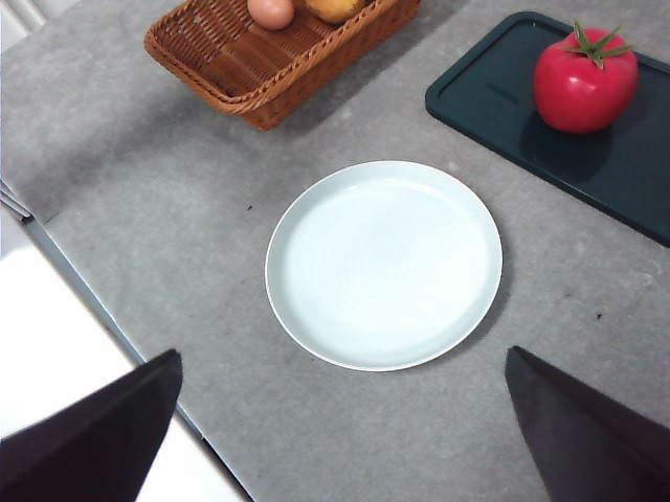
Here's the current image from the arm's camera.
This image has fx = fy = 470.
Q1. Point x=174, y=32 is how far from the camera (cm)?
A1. 52 centimeters

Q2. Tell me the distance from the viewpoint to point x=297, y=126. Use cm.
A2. 48 centimeters

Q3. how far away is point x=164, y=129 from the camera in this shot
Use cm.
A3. 52 centimeters

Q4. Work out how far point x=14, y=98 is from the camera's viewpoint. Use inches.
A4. 24 inches

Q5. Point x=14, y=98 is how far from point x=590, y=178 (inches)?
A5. 26 inches

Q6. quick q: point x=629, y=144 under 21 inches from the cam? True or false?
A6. True

